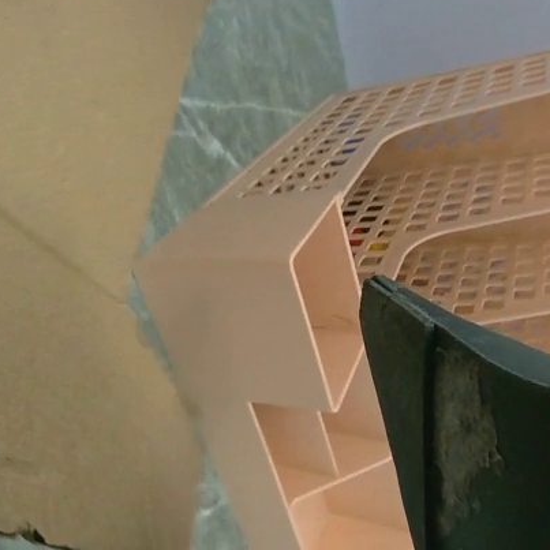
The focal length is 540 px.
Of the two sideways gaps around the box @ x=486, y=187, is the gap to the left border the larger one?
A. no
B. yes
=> B.
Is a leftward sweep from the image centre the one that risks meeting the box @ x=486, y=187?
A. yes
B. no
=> B.
